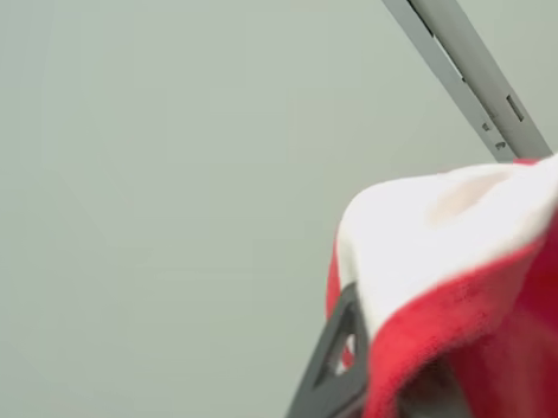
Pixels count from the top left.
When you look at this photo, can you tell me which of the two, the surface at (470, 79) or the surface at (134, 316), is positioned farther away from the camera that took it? the surface at (470, 79)
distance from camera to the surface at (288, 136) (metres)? around 0.551 m
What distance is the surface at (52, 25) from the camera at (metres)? around 0.471 m
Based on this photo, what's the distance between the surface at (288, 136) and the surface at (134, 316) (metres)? around 0.211 m
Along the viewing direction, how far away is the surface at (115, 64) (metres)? around 0.488 m
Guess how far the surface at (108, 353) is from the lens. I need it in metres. around 0.466 m
